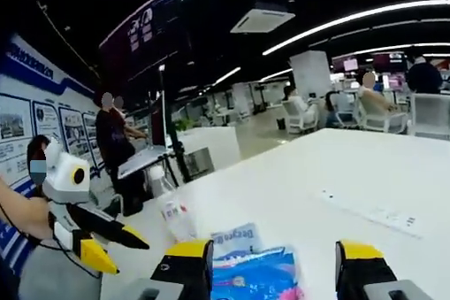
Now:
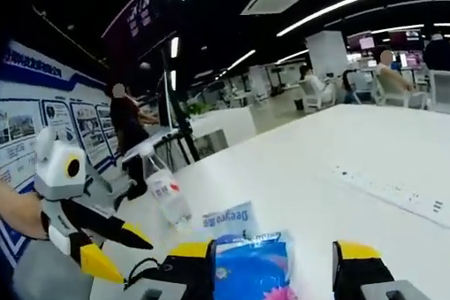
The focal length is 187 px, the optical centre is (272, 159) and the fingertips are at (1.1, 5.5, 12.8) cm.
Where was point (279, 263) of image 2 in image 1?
[287, 269]
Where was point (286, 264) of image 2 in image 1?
[294, 269]
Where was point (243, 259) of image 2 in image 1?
[256, 268]
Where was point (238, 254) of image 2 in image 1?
[250, 265]
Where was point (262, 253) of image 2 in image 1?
[271, 262]
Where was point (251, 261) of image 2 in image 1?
[263, 269]
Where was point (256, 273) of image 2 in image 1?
[268, 279]
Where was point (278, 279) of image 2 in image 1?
[288, 282]
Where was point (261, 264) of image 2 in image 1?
[271, 271]
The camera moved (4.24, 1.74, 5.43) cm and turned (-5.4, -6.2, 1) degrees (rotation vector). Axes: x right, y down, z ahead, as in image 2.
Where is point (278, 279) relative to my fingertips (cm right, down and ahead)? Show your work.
Same point in image 1: (288, 282)
Lens distortion: too large to triangulate
Depth by eye ≈ 16.6 cm
Right of the camera ≈ 0.7 cm
Down from the camera ≈ 12.4 cm
Offset = (right, down, depth) − fingertips = (0.7, 12.4, 16.6) − (1.1, 5.5, 12.8) = (-0.4, 6.9, 3.8) cm
Between the fingers? no
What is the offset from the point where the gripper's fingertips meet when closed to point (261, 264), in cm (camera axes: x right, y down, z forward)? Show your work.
Same point in image 1: (271, 271)
Lens distortion: too large to triangulate
Depth by eye ≈ 18.1 cm
Right of the camera ≈ -1.2 cm
Down from the camera ≈ 11.4 cm
Offset = (right, down, depth) − fingertips = (-1.2, 11.4, 18.1) − (1.1, 5.5, 12.8) = (-2.3, 5.9, 5.3) cm
Between the fingers? no
